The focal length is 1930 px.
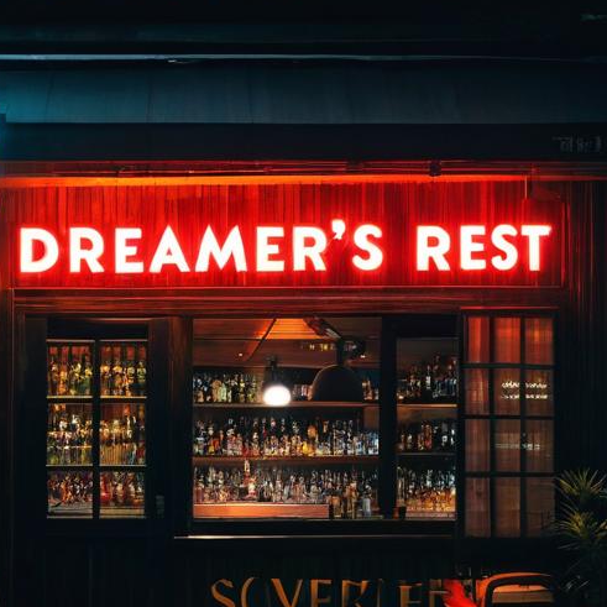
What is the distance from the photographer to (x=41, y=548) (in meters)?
13.3

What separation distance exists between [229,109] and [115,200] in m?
1.28

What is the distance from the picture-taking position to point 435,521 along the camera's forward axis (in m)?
13.4

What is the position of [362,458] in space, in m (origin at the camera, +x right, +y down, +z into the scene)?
(0.42, 1.09, 13.62)

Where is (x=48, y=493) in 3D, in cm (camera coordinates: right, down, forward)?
(-175, 130, 1335)

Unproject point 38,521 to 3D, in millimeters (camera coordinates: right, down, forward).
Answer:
(-1804, 1484, 13295)

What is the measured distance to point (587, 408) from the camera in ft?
43.5

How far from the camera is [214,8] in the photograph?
43.1ft

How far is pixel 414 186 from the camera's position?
527 inches

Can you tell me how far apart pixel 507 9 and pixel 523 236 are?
157cm

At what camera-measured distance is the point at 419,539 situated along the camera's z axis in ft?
43.4

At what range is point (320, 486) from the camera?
13.7 meters

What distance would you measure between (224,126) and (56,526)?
3034 mm

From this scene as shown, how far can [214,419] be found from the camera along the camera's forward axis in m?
13.6

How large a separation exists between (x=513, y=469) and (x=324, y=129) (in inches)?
109

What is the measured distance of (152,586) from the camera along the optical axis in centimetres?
1321

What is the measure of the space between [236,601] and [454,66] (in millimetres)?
3944

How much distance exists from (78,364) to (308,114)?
2.47 m
